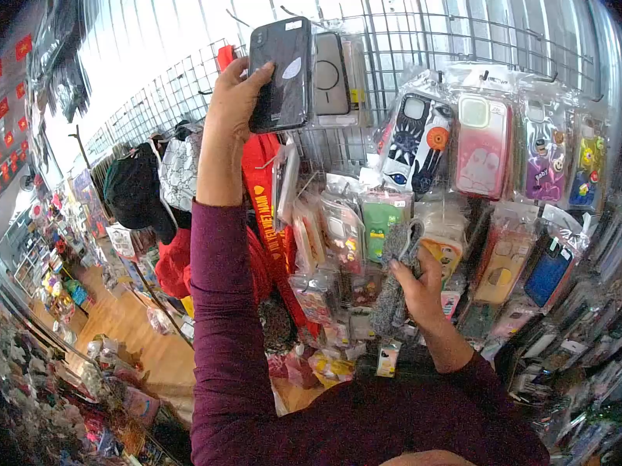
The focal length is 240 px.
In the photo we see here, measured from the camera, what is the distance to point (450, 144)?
0.933 feet

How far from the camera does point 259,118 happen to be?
25.0cm

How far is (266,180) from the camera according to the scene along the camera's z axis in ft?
1.811

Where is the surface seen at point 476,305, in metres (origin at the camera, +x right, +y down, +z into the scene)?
(0.405, 0.178, 0.462)

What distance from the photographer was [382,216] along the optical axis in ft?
1.379

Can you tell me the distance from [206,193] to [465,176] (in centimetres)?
34.7

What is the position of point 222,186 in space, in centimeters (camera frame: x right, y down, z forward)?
(-9.5, -5.0, 24.2)

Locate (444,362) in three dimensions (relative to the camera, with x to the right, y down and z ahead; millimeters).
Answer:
(203, 198, 283)

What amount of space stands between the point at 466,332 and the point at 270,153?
2.311ft

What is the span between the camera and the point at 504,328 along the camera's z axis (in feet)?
1.481

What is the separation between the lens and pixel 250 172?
0.538 metres

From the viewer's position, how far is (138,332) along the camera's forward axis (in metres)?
2.011

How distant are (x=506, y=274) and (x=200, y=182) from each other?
1.654 ft

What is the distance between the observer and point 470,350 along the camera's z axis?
0.278 meters

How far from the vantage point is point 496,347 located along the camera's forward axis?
1.743 feet
